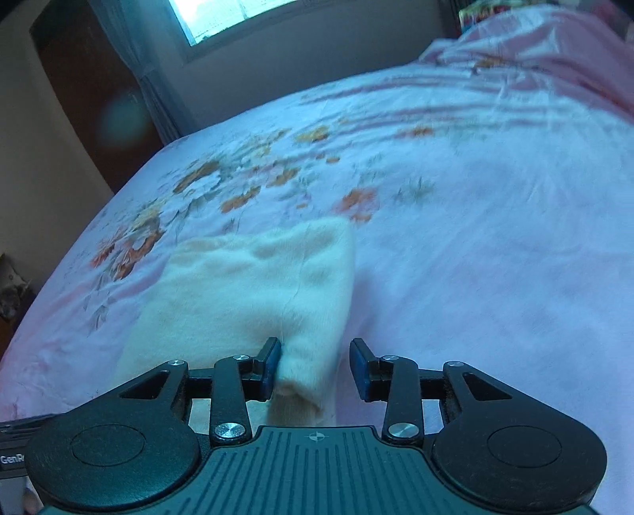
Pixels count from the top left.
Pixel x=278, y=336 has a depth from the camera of 152 millimeters.
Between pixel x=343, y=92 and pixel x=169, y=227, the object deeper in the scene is pixel x=343, y=92.
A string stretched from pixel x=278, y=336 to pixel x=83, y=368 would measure 304 millimeters.
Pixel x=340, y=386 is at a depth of 163 millimeters.
